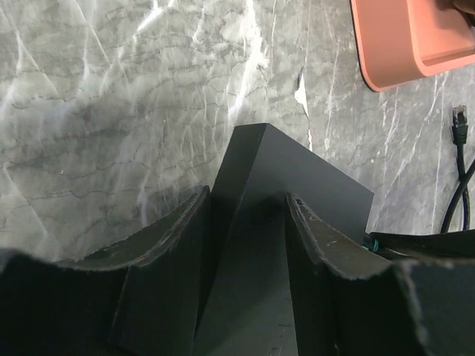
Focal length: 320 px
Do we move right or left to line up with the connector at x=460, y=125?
Right.

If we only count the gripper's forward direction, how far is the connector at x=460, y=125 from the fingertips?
178 mm.

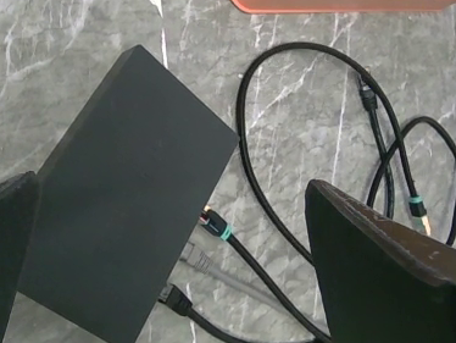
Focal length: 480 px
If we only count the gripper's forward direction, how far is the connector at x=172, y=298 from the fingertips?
31 mm.

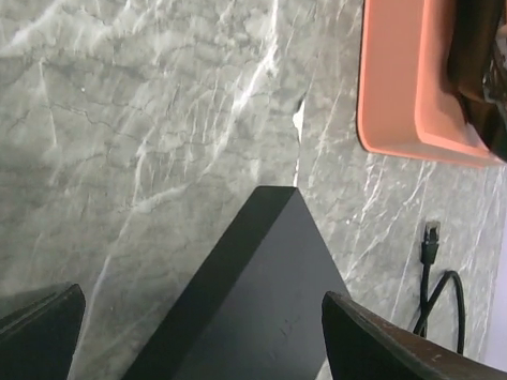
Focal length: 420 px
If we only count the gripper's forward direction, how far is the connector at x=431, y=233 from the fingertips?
186 mm.

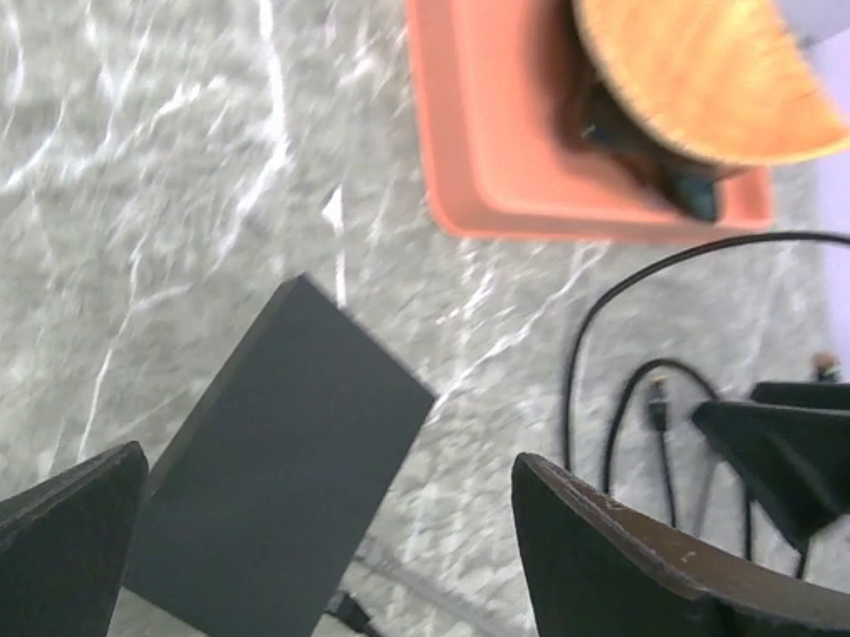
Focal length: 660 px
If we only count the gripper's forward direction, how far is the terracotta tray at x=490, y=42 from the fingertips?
347 mm.

